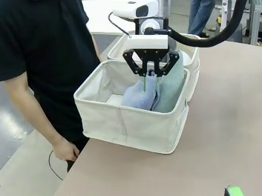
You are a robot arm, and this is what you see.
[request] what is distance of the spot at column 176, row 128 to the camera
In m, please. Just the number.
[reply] 0.70
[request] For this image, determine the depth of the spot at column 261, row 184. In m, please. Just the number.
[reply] 0.60
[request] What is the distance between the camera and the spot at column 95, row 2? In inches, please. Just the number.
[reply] 74
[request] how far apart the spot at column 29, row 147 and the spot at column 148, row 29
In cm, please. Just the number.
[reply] 175
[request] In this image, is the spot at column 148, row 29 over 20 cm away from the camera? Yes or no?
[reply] yes
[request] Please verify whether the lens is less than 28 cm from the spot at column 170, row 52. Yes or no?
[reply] no
